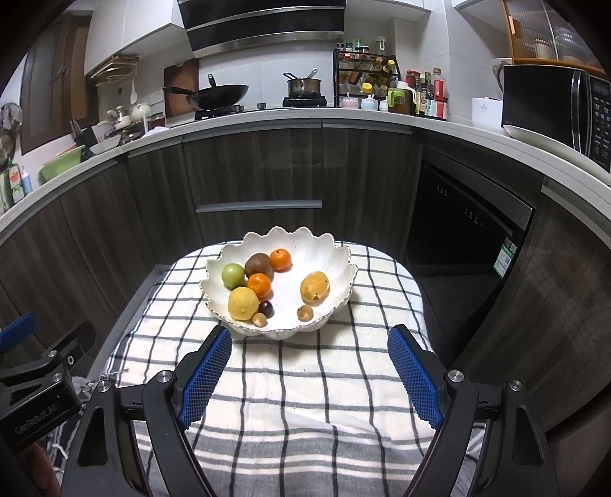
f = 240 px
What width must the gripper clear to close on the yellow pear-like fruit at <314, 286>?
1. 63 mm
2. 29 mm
1
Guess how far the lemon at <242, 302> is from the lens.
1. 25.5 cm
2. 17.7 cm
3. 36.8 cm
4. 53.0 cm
3
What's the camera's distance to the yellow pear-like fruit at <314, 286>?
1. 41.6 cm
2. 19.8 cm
1
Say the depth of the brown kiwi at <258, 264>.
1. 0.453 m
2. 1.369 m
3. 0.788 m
1
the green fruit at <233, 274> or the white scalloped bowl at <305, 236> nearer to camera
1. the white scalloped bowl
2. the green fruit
2
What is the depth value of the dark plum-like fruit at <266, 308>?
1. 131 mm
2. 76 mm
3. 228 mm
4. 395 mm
4
